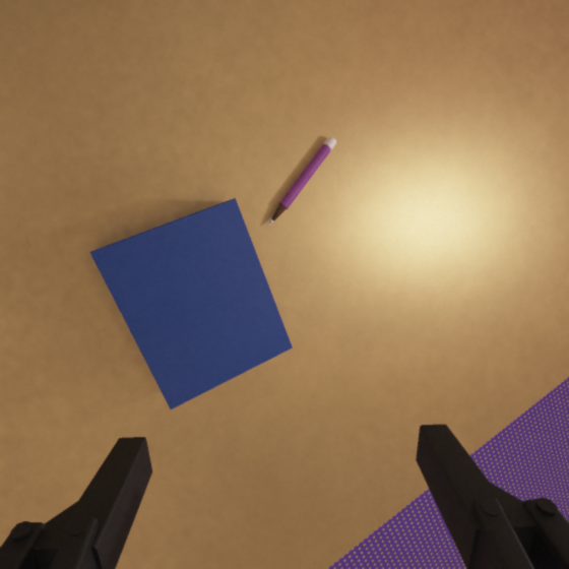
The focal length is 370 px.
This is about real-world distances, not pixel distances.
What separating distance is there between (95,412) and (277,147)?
357 millimetres

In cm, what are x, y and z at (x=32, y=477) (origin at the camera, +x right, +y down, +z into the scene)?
(-26.6, 20.3, 38.5)

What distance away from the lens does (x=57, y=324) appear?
1.221ft

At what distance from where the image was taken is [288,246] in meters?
0.444

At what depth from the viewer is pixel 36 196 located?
0.350 metres

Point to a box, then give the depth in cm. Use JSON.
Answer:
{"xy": [195, 301], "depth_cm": 36.1}

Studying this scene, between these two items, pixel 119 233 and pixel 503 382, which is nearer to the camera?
pixel 119 233

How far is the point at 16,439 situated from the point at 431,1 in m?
0.695

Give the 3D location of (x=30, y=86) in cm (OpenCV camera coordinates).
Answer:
(-23.3, -18.2, 33.6)

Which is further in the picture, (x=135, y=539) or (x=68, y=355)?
(x=135, y=539)

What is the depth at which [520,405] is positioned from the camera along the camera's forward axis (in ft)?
2.065

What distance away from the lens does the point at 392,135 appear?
470 millimetres

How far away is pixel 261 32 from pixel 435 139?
25.9cm

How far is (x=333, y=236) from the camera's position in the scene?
46.2 centimetres

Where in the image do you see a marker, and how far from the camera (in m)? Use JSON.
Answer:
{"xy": [304, 177], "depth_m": 0.425}

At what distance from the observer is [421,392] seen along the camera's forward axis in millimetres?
549

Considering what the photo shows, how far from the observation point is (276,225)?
17.13 inches

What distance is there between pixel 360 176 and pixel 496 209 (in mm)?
237

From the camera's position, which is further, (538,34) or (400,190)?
(538,34)
